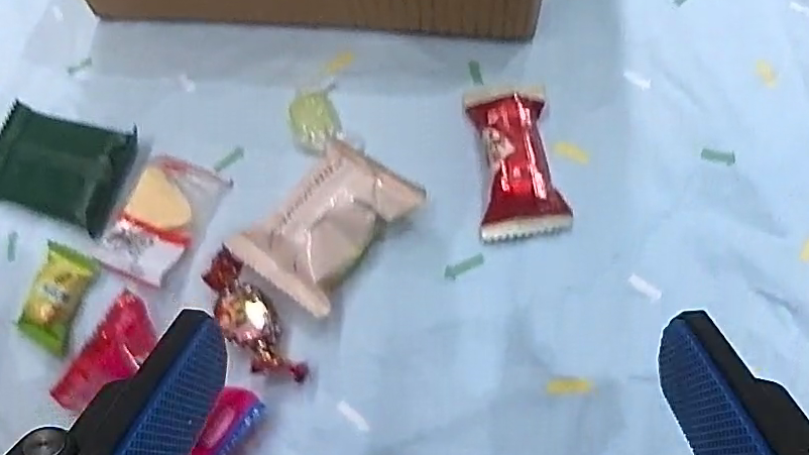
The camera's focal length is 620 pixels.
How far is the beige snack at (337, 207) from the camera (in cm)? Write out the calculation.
Physical span ≈ 5.9 cm
Edge pixels: (272, 284), (376, 162)
Span in the image = √((376 − 272)² + (284 − 162)²) = 160 px
Distance = focal length × physical span / span in the image = 620 × 5.9 / 160 = 22.9 cm
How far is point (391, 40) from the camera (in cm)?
28.6
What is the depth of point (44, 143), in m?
0.254
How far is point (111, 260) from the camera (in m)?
0.227
